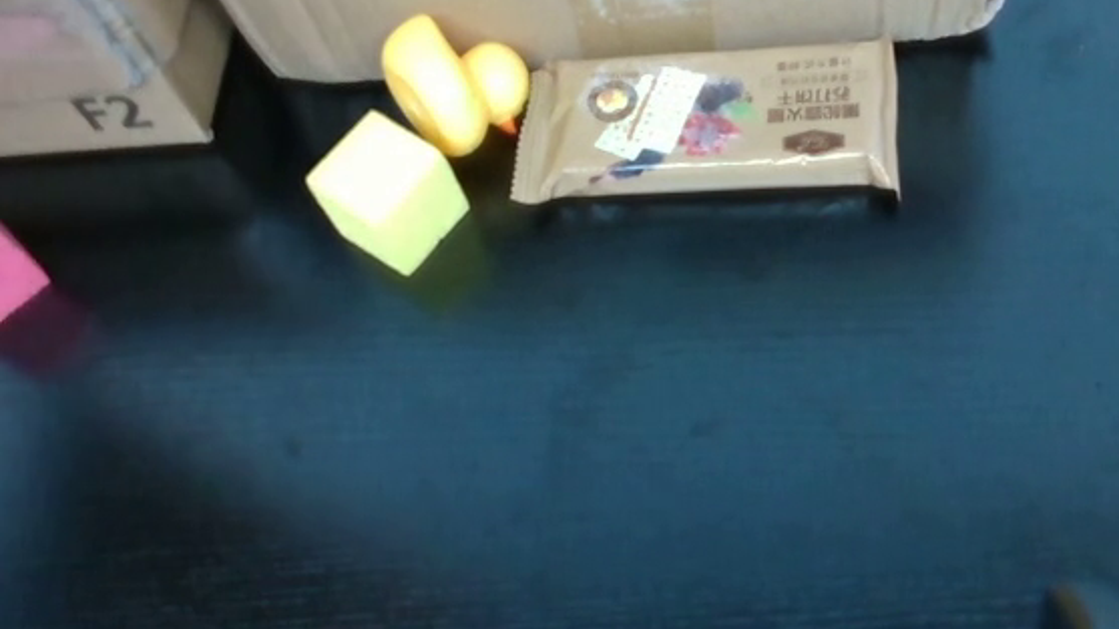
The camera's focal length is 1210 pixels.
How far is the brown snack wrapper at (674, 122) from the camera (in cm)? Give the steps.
True span ~ 13.3 cm
Opposite edges: (523, 127), (894, 117)
Span in the image = sqrt((894 - 523)**2 + (127 - 117)**2) = 371 px
Distance from the camera = focal length * true span / span in the image = 1210 * 13.3 / 371 = 43.4 cm
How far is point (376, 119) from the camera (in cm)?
43.0
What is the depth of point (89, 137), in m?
0.49
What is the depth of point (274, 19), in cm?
46.0
